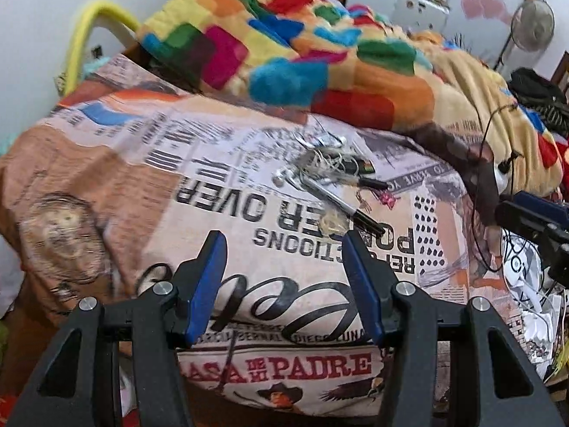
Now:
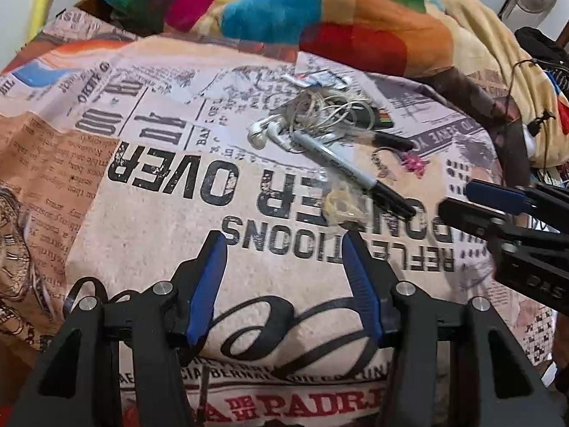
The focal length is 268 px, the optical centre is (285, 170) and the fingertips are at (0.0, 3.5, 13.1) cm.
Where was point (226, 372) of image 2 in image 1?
[249, 335]
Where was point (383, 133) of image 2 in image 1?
[365, 178]
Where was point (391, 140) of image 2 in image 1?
[371, 183]
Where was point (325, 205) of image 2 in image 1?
[321, 224]
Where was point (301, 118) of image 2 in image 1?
[308, 167]
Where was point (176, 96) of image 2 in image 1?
[221, 147]
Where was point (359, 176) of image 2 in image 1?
[345, 207]
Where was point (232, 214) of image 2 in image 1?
[262, 227]
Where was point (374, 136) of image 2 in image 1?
[358, 180]
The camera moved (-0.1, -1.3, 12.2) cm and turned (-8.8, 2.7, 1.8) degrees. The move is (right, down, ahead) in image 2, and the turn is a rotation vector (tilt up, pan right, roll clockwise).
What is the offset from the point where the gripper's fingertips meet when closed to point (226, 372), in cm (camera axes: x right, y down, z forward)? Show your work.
In image 1: (249, 335)
Lens distortion: too large to triangulate
Depth ≈ 16.5 cm
Right of the camera ≈ -4.7 cm
Down from the camera ≈ 16.2 cm
From the fingertips = (right, down, depth) - fingertips = (-4.7, 16.2, 16.5) - (0.0, 3.5, 13.1) = (-4.7, 12.7, 3.4) cm
Is that point where the fingertips would close? no
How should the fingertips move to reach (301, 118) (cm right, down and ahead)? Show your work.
In image 1: (308, 167)
Lens distortion: small
Corrected for the turn = (308, 167) rotated by (8.8, -2.7, -1.8) degrees = (295, 125)
Disparity in y = 125 - 118 = 7 px, too small to triangulate
Depth ≈ 25.0 cm
Right of the camera = (x - centre x) · depth / focal length = (301 - 285) · 25.0 / 268 = 1.5 cm
Down from the camera = (y - centre y) · depth / focal length = (118 - 170) · 25.0 / 268 = -4.9 cm
From the fingertips = (right, down, depth) - fingertips = (1.5, -4.9, 25.0) - (0.0, 3.5, 13.1) = (1.5, -8.4, 11.9) cm
Is that point where the fingertips would close? no
